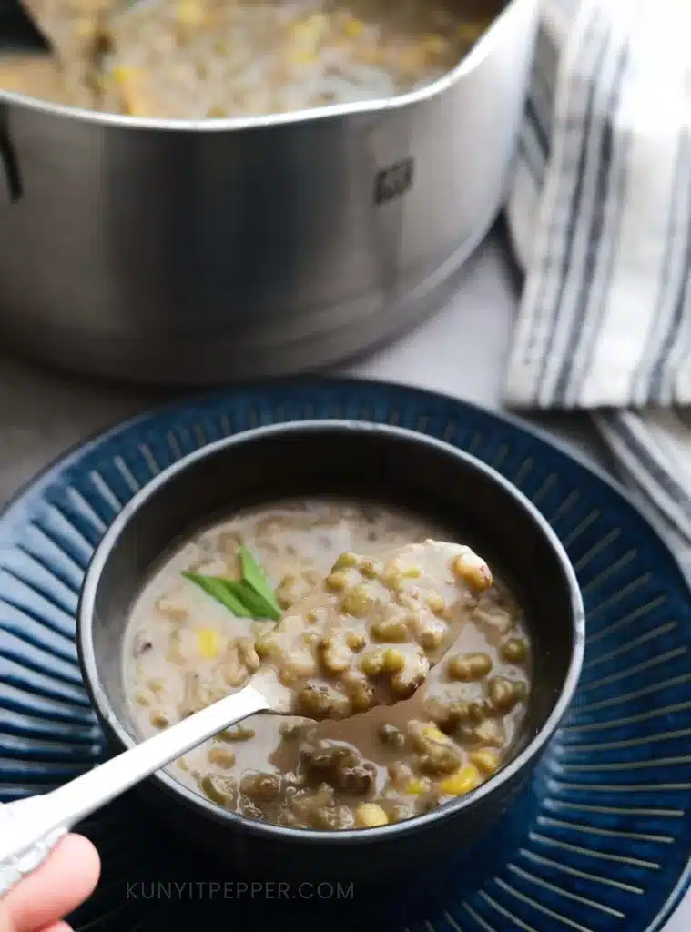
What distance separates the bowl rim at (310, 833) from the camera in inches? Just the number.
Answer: 14.6
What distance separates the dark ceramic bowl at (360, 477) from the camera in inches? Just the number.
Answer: 18.6
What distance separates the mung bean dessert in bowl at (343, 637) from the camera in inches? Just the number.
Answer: 16.1
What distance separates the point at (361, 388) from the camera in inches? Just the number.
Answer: 20.1
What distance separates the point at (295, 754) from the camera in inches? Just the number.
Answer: 16.5
